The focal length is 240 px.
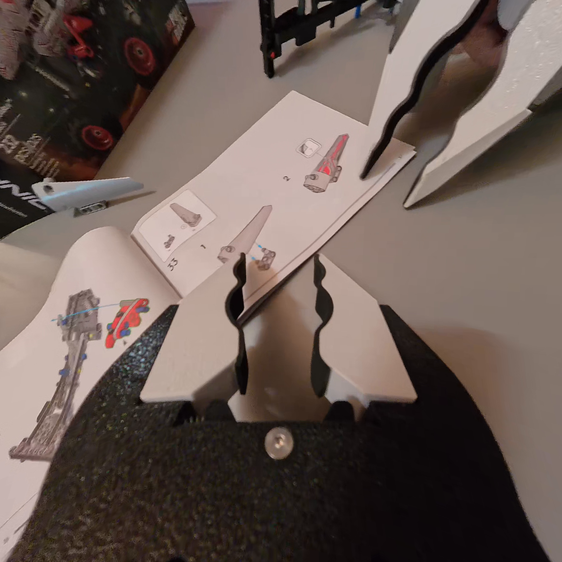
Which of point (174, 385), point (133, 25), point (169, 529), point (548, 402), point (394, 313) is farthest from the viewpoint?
point (133, 25)

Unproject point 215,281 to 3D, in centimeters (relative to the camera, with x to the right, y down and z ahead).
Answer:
(-3.0, 0.0, 10.8)

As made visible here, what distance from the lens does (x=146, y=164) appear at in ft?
0.74

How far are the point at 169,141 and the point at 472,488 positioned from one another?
29.3 cm

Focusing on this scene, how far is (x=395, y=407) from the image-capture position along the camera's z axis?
61mm

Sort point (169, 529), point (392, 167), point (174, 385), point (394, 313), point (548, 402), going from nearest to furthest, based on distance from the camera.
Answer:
point (169, 529), point (174, 385), point (394, 313), point (548, 402), point (392, 167)

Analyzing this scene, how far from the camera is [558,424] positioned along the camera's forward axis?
11.1 cm

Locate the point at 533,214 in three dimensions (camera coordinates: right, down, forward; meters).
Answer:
(0.154, -0.040, 0.144)

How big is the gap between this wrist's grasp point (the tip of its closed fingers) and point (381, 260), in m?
0.07

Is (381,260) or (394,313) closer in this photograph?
(394,313)

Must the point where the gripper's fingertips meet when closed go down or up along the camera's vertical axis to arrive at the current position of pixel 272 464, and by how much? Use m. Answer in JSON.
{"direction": "down", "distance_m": 0.051}

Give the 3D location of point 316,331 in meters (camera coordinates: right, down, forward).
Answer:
(0.022, 0.031, 0.146)

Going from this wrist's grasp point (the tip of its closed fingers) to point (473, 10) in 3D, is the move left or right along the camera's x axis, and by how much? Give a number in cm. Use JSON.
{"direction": "right", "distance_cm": 8.8}

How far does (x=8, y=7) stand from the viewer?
15.8 cm

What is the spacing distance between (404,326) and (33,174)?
0.950ft

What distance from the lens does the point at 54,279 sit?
202mm

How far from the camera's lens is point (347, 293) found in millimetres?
101

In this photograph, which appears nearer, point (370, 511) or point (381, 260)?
point (370, 511)

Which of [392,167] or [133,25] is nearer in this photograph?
[392,167]

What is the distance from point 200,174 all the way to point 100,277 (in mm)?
115

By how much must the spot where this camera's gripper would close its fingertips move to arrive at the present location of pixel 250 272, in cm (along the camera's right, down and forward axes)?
(-2.2, 0.8, 1.5)

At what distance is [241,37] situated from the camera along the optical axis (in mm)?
261

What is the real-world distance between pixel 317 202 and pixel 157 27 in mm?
270

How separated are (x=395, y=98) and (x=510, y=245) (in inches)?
4.32

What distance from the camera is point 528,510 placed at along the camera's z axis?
105mm

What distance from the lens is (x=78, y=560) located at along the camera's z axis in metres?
0.04

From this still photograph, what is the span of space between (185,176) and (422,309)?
0.21 m
